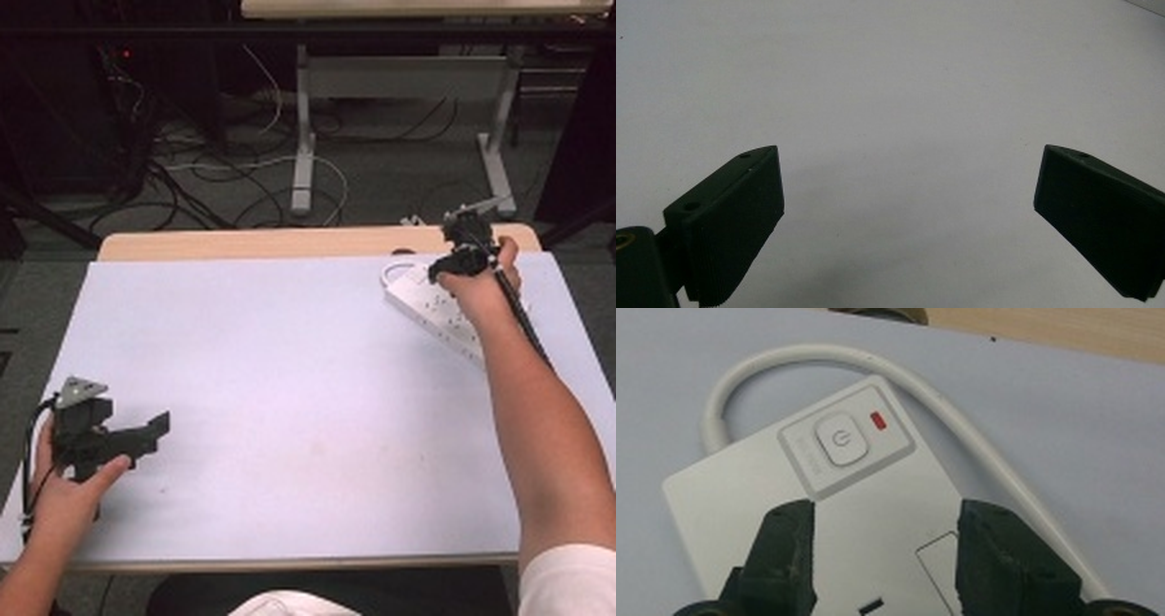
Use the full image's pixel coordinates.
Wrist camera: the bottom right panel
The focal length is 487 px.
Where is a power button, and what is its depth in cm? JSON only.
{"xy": [840, 442], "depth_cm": 15.8}
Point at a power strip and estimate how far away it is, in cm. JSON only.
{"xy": [730, 505], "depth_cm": 15.6}
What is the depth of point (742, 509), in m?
0.15
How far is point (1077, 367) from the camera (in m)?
0.19
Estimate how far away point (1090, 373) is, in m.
0.19
